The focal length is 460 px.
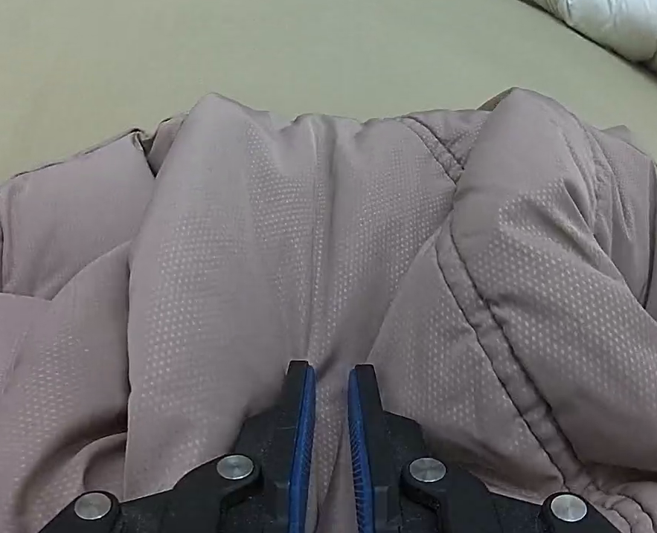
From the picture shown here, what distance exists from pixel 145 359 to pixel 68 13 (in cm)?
51.1

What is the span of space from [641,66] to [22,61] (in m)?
0.89

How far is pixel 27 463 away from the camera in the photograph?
0.10m

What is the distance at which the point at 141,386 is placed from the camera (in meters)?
0.11

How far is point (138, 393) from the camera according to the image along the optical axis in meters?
0.11

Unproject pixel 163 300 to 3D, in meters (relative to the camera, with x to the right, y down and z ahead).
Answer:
(-0.046, 0.009, 0.122)

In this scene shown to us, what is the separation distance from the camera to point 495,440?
114 millimetres

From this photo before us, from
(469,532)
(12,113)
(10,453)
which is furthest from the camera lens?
(12,113)

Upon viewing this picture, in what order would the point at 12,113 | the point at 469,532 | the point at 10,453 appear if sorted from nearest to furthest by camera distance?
the point at 469,532
the point at 10,453
the point at 12,113

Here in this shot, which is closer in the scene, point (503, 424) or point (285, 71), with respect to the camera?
point (503, 424)

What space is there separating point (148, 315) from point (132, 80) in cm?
29.8

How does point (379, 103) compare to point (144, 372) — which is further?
point (379, 103)

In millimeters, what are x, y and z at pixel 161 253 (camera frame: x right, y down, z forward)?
(-50, -4, 132)

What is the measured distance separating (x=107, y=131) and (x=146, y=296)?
0.733 feet

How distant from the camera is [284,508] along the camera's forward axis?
7.8 centimetres

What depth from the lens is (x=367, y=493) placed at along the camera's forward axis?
81 mm

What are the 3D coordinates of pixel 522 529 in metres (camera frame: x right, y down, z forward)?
(0.035, 0.047, 0.067)

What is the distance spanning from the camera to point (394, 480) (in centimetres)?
8.4

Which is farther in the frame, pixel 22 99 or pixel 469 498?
pixel 22 99

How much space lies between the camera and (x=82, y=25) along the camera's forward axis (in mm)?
398

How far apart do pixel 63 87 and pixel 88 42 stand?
90mm

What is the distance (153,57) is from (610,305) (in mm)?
401

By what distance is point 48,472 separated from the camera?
0.334 ft
